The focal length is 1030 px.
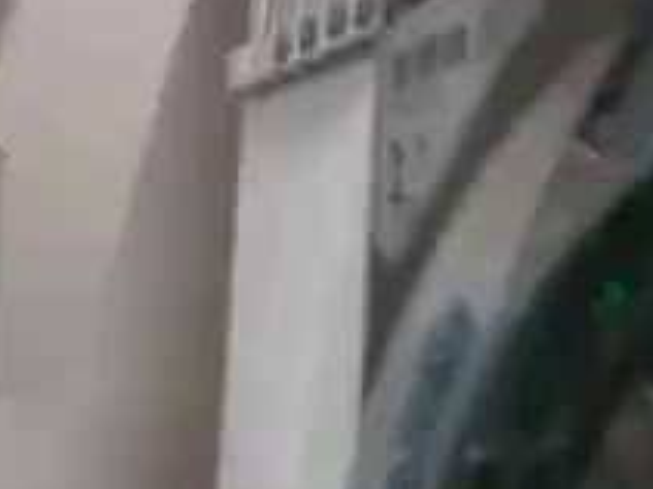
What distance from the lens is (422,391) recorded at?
45.5cm

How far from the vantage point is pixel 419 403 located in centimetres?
45.5

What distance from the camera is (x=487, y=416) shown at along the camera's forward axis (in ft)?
1.392

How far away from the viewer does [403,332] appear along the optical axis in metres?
0.478

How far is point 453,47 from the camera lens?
51.6 centimetres

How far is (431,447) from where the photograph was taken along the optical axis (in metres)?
0.443

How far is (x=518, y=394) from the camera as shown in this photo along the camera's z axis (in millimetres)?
420

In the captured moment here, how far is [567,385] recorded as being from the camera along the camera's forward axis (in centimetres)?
41.7
